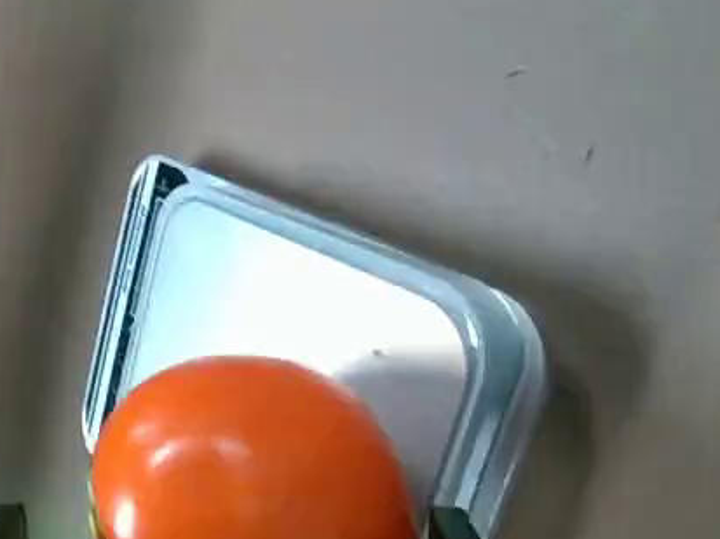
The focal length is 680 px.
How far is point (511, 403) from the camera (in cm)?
16.2
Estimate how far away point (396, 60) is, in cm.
22.4
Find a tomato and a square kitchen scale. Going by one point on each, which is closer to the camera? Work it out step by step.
Tomato: at (253, 498), depth ~ 12.4 cm
Square kitchen scale: at (222, 271), depth ~ 22.6 cm
Compare the depths: 12.4 < 22.6
Answer: tomato
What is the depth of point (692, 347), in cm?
15.7
